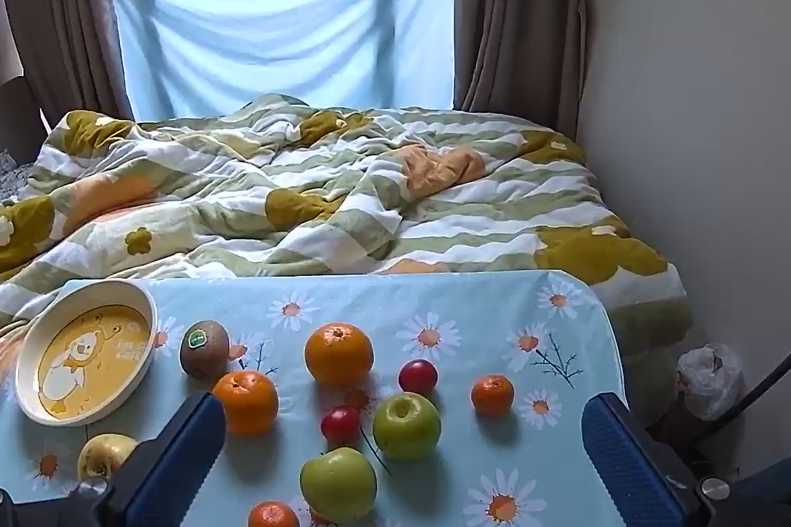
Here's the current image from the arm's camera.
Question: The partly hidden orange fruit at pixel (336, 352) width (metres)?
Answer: Close to 0.058 meters.

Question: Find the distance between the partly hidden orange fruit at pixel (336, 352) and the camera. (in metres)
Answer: It's roughly 0.341 meters from the lens.

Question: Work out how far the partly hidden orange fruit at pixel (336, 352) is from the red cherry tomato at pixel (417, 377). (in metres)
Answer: That's roughly 0.071 meters.

